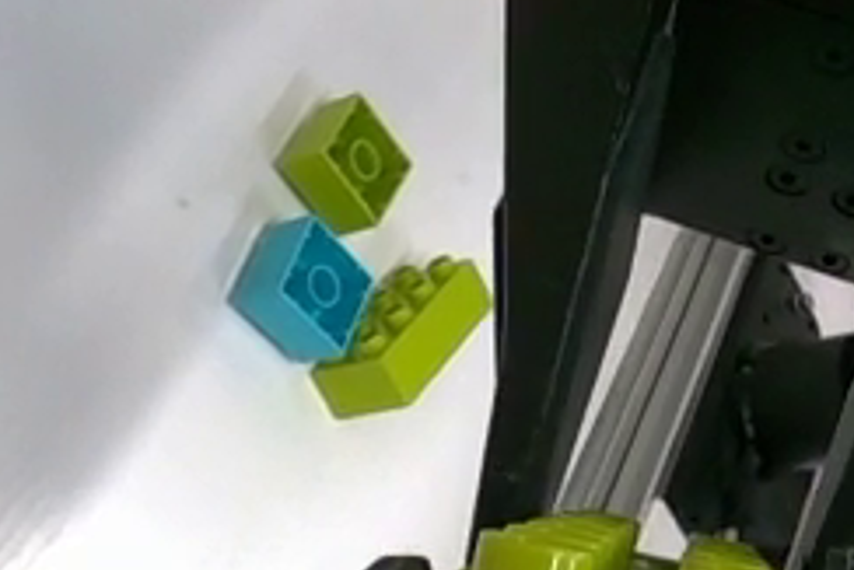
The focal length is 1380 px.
Prompt: i wonder if the curved green brick located at x=348, y=169 is wider than 60 mm
Write 1 for yes and 0 for no.
Response: 0

Prompt: The curved green brick located at x=348, y=169 — depth?
Response: Roughly 439 mm

